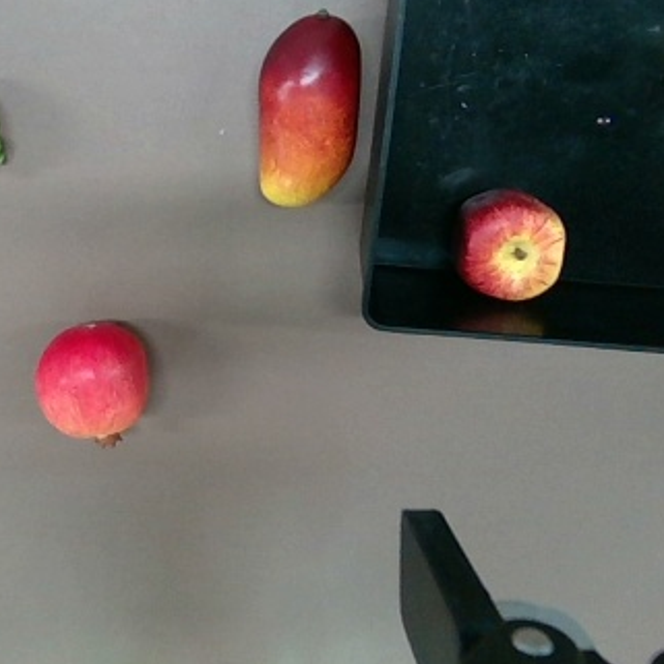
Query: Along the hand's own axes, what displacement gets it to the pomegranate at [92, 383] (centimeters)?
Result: left 7.4, down 7.2 and forward 36.0
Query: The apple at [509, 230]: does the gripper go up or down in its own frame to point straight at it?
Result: up
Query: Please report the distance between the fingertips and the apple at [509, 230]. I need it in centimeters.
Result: 38.3
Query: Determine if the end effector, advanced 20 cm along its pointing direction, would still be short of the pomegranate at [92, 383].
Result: Yes.
